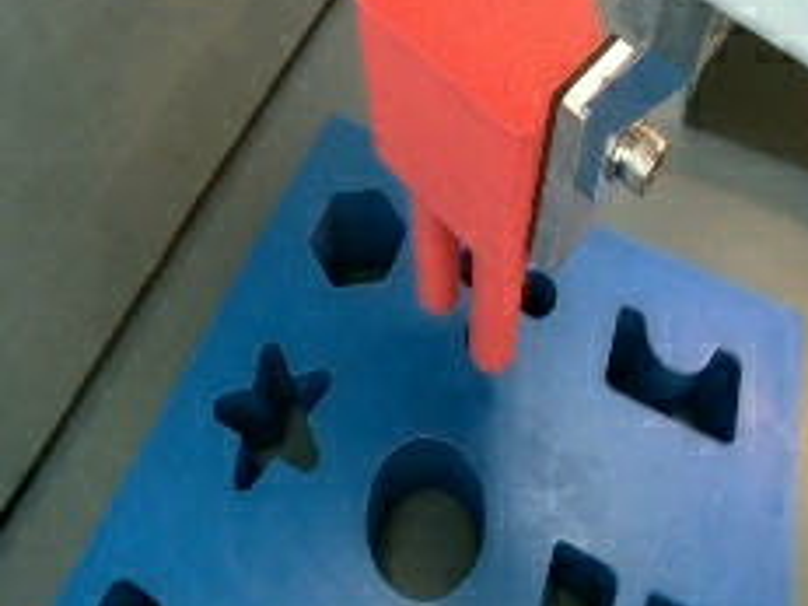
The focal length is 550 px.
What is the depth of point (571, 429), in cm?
20.9
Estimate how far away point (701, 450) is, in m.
0.205
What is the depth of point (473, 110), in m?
0.118
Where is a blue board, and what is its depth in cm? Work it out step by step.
Location: (627, 485)
Opposite edges: (162, 415), (795, 415)
Apparent size = 795 - 162 = 633 px
Physical size ≈ 24.6 cm
Distance = focal length × physical size / apparent size = 550 × 24.6 / 633 = 21.4 cm
